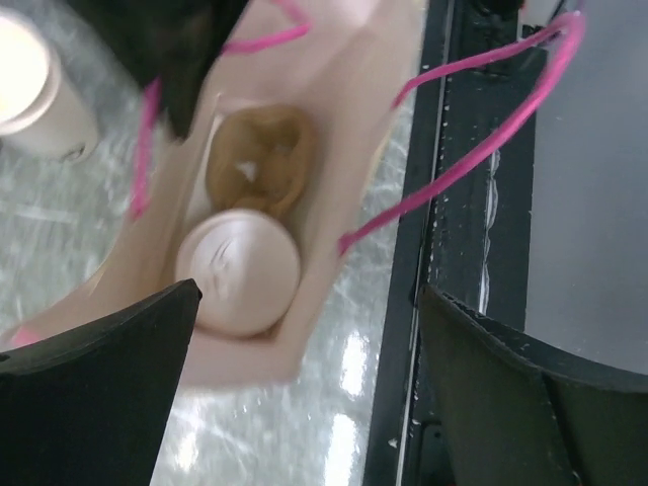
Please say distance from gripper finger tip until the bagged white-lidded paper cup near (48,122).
0.299 meters
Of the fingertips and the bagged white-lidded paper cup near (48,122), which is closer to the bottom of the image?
the fingertips
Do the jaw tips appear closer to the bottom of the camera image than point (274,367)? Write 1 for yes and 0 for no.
0
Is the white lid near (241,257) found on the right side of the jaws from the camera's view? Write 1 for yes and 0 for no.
0
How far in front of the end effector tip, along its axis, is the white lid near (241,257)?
0.092 meters
